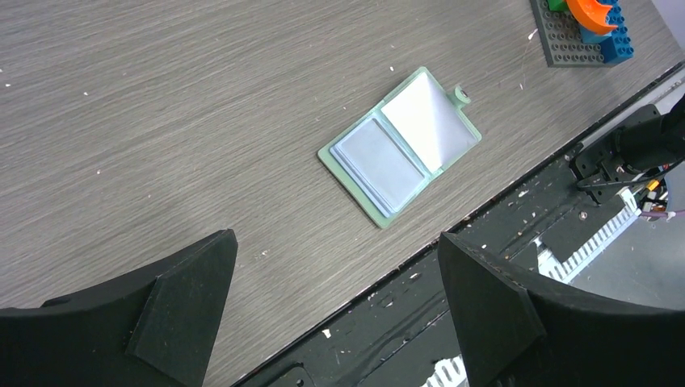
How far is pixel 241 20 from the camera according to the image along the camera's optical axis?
0.361 meters

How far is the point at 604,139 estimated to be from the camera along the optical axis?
46.7cm

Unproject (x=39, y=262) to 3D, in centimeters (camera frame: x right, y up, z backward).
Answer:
(-24.1, -5.4, -27.5)

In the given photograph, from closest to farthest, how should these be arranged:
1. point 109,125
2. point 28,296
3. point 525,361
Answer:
point 525,361 < point 28,296 < point 109,125

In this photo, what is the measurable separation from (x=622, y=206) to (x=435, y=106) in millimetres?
316

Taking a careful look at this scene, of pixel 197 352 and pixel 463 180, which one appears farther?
pixel 463 180

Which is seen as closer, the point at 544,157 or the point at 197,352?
the point at 197,352

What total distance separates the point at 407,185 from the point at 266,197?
0.475ft

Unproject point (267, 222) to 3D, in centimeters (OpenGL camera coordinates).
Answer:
(-7.1, -2.7, -33.1)

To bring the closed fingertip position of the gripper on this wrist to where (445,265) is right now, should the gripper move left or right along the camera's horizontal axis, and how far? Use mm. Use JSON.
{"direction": "right", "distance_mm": 44}

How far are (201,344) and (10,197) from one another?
27.9 cm

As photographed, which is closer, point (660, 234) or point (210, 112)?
point (210, 112)

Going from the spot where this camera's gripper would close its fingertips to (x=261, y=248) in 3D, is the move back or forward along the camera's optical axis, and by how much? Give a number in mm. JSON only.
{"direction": "forward", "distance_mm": 176}

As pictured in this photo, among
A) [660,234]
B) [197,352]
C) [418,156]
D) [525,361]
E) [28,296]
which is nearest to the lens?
[525,361]

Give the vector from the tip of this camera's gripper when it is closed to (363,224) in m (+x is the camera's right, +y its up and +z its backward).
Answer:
(0.025, -0.013, -0.209)

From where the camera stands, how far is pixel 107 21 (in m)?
0.323

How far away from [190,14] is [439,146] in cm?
28.7

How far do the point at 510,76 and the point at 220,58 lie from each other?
36.0 cm

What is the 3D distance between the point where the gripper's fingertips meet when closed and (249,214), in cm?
19.7

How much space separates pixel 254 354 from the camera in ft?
1.007

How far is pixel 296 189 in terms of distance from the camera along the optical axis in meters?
0.345

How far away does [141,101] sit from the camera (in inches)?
12.56

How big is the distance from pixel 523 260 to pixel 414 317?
0.153 meters

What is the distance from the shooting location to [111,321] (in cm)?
6.9

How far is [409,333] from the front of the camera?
35.0 centimetres

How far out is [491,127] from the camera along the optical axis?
0.430m

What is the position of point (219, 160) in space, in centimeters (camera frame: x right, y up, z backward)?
(-11.6, 3.2, -32.9)
